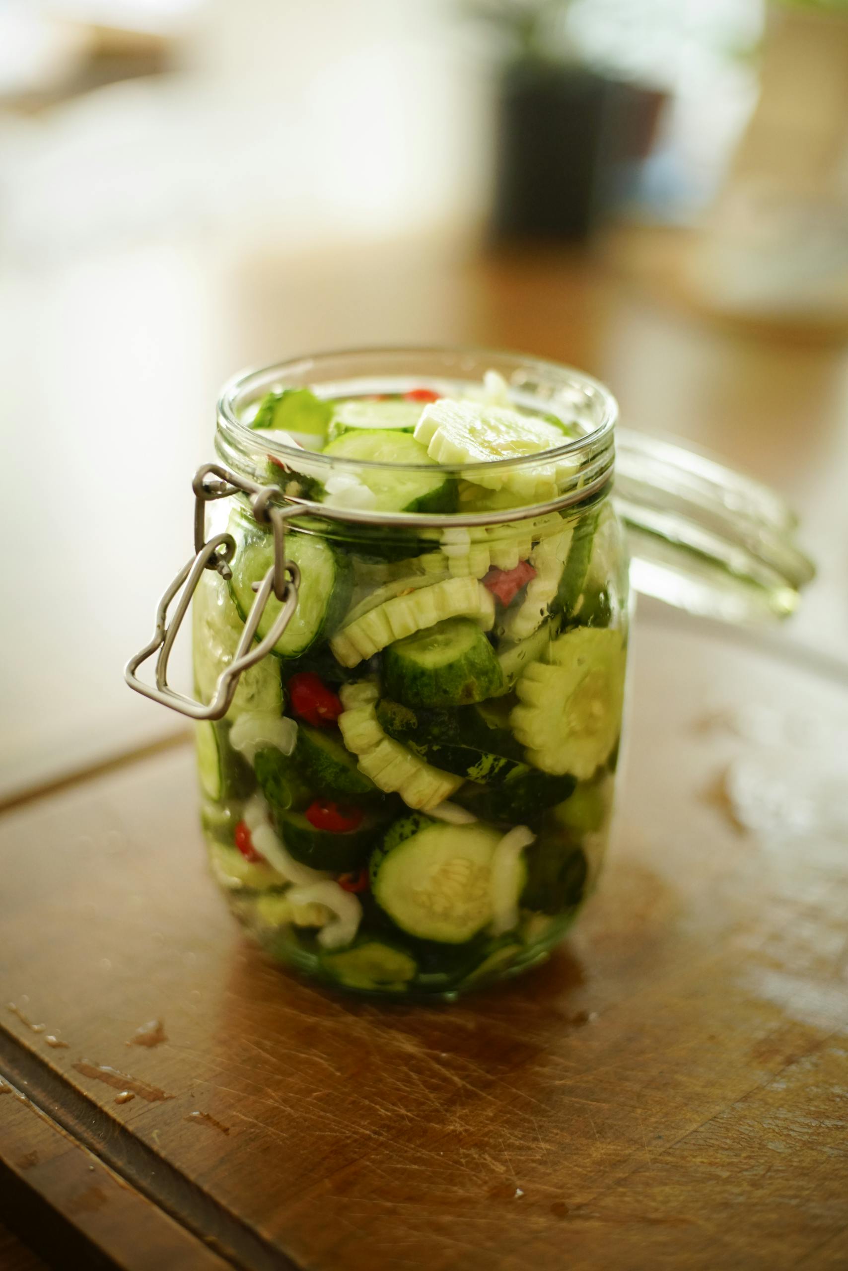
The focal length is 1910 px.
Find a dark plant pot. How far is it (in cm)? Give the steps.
Location: (549, 151)
Endpoints: (542, 238), (558, 66)
Span in pixels = √((558 - 542)² + (238 - 66)²) = 173 px
True span ≈ 10.9 cm
Distance = focal length · true span / span in pixels = 1910 · 10.9 / 173 = 120.3 cm
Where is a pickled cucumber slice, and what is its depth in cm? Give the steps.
Location: (412, 616)
Endpoints: (329, 646), (487, 591)
Span in pixels = √((487 - 329)² + (646 - 591)²) = 167 px
True span ≈ 3.8 cm
Distance = focal length · true span / span in pixels = 1910 · 3.8 / 167 = 43.5 cm
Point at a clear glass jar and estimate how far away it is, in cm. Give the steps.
Location: (441, 670)
Endpoints: (299, 970), (579, 375)
Span in pixels = √((579 - 299)² + (970 - 375)²) = 658 px
True span ≈ 15.7 cm
Distance = focal length · true span / span in pixels = 1910 · 15.7 / 658 = 45.6 cm
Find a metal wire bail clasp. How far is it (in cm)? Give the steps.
Location: (220, 563)
Endpoints: (182, 713), (255, 484)
Span in pixels = √((255 - 182)² + (713 - 484)²) = 240 px
True span ≈ 5.5 cm
Distance = focal length · true span / span in pixels = 1910 · 5.5 / 240 = 43.8 cm
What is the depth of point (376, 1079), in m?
0.46
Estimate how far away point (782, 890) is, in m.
0.53
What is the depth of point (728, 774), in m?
0.59
